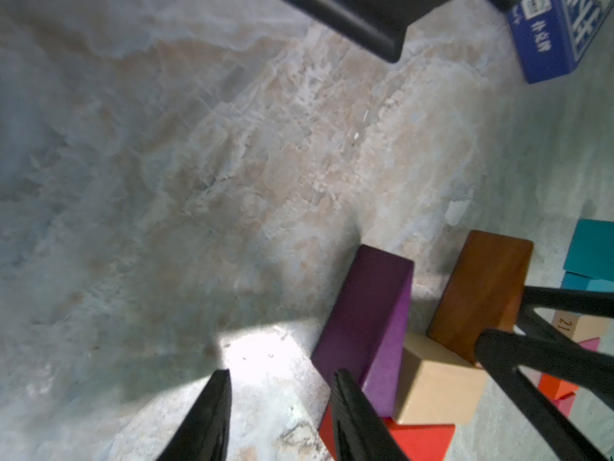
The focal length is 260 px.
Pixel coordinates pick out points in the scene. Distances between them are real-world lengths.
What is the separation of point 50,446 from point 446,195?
190 millimetres

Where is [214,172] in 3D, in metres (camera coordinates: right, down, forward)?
(-0.032, -0.018, 0.084)

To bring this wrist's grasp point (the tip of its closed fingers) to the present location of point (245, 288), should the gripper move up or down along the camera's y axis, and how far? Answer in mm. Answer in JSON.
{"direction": "up", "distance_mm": 31}

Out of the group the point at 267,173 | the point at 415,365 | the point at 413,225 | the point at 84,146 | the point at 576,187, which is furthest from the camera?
the point at 576,187

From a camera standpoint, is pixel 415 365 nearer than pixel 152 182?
No

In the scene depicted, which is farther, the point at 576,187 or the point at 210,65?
the point at 576,187

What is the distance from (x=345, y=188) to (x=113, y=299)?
9.4cm

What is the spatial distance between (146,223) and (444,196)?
0.459 ft

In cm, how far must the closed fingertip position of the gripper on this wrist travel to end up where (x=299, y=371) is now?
2.7

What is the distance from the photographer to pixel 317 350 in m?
0.12

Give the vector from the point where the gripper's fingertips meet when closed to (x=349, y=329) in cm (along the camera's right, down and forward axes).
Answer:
(2.7, -1.3, 1.6)

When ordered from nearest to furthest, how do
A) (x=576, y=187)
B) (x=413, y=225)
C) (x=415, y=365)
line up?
(x=415, y=365) → (x=413, y=225) → (x=576, y=187)

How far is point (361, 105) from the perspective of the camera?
0.11m

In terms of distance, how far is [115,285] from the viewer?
75 mm

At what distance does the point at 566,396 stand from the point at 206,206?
36.3cm

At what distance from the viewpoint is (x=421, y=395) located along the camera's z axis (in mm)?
117

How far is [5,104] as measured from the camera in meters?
0.06

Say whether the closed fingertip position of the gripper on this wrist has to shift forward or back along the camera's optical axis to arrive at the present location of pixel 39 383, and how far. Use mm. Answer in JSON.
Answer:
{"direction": "back", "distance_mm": 24}

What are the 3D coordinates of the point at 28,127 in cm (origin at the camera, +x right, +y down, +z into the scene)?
(-7.2, -2.5, 5.9)

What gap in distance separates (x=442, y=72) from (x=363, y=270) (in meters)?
0.09

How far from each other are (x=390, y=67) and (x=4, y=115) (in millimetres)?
127

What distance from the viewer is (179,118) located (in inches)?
3.01

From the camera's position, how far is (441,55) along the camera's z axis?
125mm

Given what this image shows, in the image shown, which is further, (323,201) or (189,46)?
(323,201)

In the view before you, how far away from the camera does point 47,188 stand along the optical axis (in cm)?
6.3

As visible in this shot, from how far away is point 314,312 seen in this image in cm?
11.7

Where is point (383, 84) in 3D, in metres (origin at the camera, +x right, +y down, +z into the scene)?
(0.031, -0.056, 0.112)
